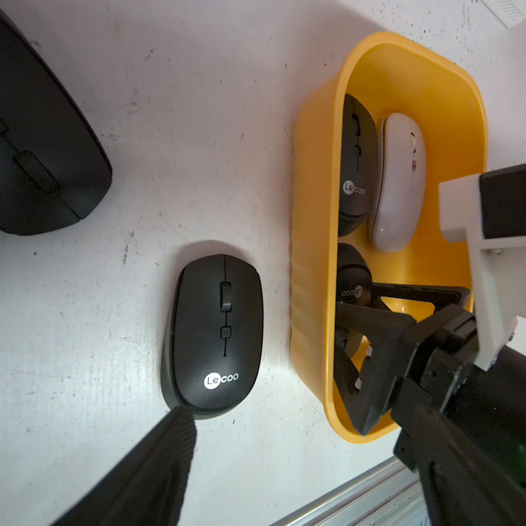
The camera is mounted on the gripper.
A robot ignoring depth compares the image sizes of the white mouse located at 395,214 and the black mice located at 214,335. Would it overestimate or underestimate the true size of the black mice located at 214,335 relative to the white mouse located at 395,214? overestimate
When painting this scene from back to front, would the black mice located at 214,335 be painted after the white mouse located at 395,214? yes
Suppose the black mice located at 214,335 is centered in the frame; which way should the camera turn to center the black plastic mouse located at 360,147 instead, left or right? right
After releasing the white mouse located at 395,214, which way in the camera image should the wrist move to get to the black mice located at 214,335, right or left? left
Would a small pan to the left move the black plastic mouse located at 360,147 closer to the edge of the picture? yes
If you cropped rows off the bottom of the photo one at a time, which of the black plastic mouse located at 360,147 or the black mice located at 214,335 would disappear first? the black mice
